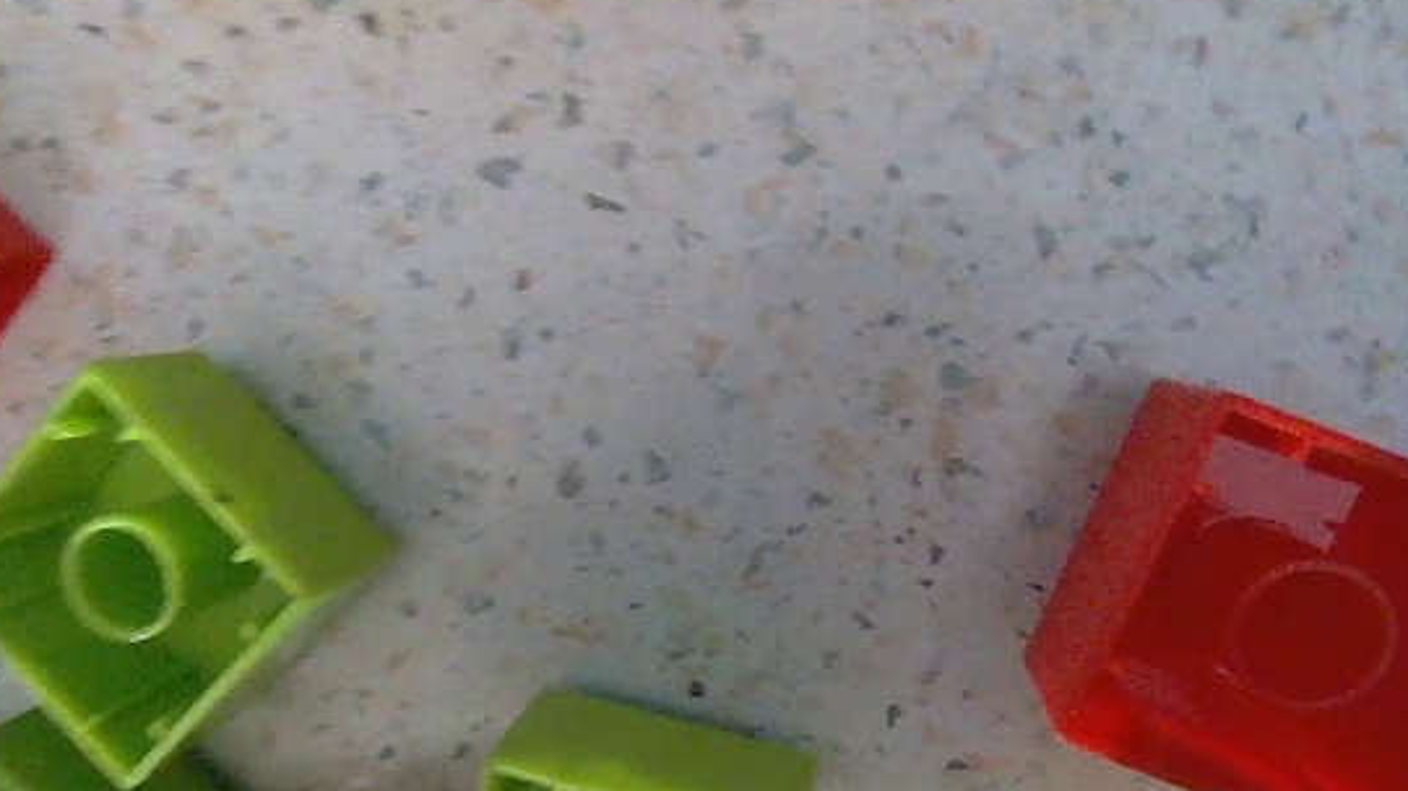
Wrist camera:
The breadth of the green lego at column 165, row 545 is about 3.6 centimeters.
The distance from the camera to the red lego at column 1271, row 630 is 8.5 centimeters.
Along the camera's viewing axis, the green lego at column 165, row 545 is 10.0 centimeters out.
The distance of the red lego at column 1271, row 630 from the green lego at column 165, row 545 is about 10.1 centimeters.
